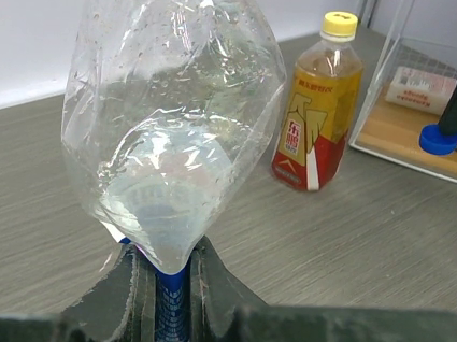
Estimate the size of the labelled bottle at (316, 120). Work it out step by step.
Actual span ≈ 18.2 cm
Endpoints: (300, 188), (344, 11)
Span in pixels = √((344 − 300)² + (188 − 11)²) = 182 px
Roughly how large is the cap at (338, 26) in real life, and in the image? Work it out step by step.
Actual span ≈ 2.8 cm
Endpoints: (323, 26), (356, 26)
Span in pixels = 356 − 323 = 33 px
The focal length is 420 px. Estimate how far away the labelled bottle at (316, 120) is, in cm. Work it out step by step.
Depth = focal length × actual span / span in pixels = 420 × 18.2 / 182 = 42.0 cm
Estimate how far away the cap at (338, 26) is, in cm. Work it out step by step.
Depth = focal length × actual span / span in pixels = 420 × 2.8 / 33 = 35.6 cm
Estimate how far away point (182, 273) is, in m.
0.114
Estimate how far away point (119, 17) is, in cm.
10.0
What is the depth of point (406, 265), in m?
0.402
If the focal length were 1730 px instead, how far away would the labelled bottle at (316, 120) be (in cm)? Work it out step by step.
Depth = focal length × actual span / span in pixels = 1730 × 18.2 / 182 = 173.0 cm
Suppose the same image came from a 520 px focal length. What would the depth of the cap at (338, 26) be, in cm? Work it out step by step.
Depth = focal length × actual span / span in pixels = 520 × 2.8 / 33 = 44.1 cm
